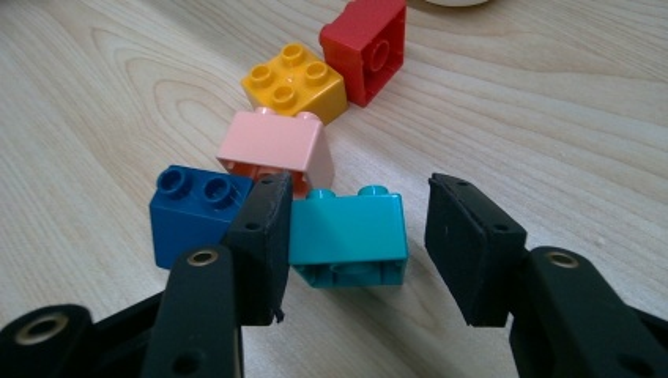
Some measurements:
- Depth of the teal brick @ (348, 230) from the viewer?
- Along the camera's viewing axis, the teal brick @ (348, 230) is 9 cm out.
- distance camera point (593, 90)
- Along the camera's viewing axis, point (593, 90) is 14 cm out.
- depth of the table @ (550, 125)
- The distance from the camera to the table @ (550, 125) comes out to 13 cm.
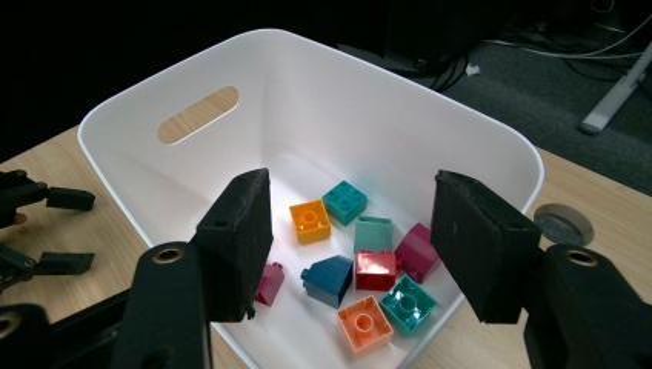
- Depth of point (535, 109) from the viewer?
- Along the camera's viewing axis, point (535, 109) is 135 cm out.
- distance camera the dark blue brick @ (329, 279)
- Along the camera's viewing axis, the dark blue brick @ (329, 279) is 26 cm out.
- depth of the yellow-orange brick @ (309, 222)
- The distance from the camera to the yellow-orange brick @ (309, 222) comes out to 30 cm.
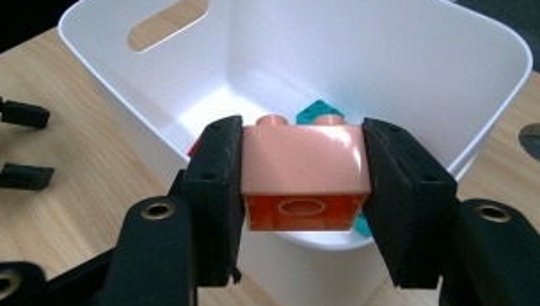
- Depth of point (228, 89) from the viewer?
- Along the camera's viewing axis, point (228, 89) is 40 cm out.
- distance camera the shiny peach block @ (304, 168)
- Along the camera's viewing axis, the shiny peach block @ (304, 168) is 10 cm out.
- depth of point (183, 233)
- The distance from the camera to point (183, 233) comes out to 6 cm.
